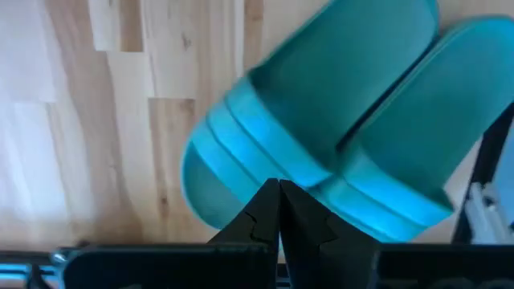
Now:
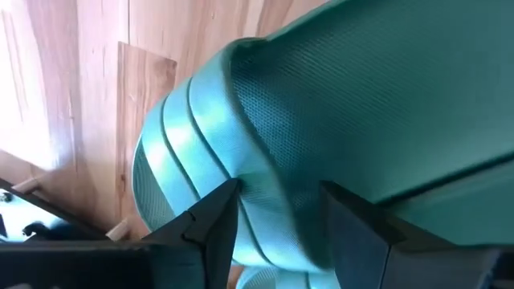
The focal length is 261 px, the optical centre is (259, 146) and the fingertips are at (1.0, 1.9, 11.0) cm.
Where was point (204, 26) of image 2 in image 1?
[209, 73]
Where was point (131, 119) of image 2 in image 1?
[165, 151]
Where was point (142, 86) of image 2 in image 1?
[171, 123]
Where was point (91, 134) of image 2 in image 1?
[131, 172]
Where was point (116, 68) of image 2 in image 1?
[147, 116]
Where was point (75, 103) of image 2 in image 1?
[115, 154]
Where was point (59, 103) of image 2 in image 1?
[101, 157]
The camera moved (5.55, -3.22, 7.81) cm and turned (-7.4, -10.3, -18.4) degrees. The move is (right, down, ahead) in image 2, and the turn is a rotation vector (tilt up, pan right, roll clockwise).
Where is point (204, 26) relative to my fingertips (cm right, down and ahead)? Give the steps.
Match in image 1: (209, 73)
Lens distortion: small
With the camera's turn undone = (209, 73) rotated by (7.4, 10.3, 18.4) degrees = (286, 31)
Shift in x = 286 - 204 = 82 px
Pixels from centre = 286 - 259 = 27 px
Depth = (focal length * move right - pixels from centre * move ahead) / shift = (261 * 5.55 - 27 * 7.81) / 82 = (1448.55 - 210.87) / 82 = 1237.68 / 82 = 15.1 cm
Right of the camera ≈ -3.2 cm
Down from the camera ≈ -7.1 cm
Offset = (right, down, depth) - fingertips = (-3.2, -7.1, 15.1) - (1.0, 1.9, 11.0) = (-4.2, -9.0, 4.1) cm
Between the fingers? no
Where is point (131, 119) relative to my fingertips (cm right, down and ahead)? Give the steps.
Match in image 1: (165, 151)
Lens distortion: small
With the camera's turn undone = (165, 151) rotated by (7.4, 10.3, 18.4) degrees = (222, 96)
Shift in x = 222 - 131 = 91 px
Pixels from centre = 222 - 259 = -37 px
Depth = (focal length * move right - pixels from centre * move ahead) / shift = (261 * 5.55 - (-37) * 7.81) / 91 = (1448.55 - (-288.97)) / 91 = 1737.52 / 91 = 19.1 cm
Right of the camera = (x - centre x) * depth / focal length = (131 - 259) * 19.1 / 261 = -9.4 cm
Down from the camera = (y - centre y) * depth / focal length = (119 - 146) * 19.1 / 261 = -2.0 cm
Offset = (right, down, depth) - fingertips = (-9.4, -2.0, 19.1) - (1.0, 1.9, 11.0) = (-10.4, -3.9, 8.1) cm
Between the fingers? no
